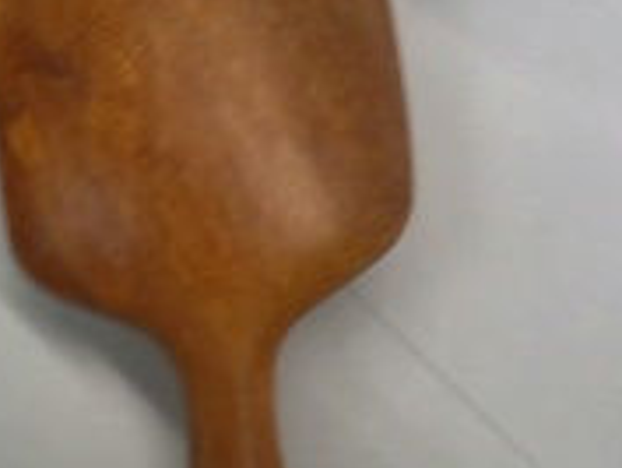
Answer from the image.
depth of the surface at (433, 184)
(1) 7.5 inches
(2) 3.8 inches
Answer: 1
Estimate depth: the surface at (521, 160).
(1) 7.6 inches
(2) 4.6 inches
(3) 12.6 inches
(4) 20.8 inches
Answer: 1
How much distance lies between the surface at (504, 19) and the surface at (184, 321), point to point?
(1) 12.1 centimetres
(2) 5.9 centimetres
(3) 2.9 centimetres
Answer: 1
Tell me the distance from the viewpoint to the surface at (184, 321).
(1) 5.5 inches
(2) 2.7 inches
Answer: 1
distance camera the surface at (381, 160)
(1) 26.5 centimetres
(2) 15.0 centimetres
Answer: 2
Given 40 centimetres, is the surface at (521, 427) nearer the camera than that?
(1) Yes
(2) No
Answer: 1
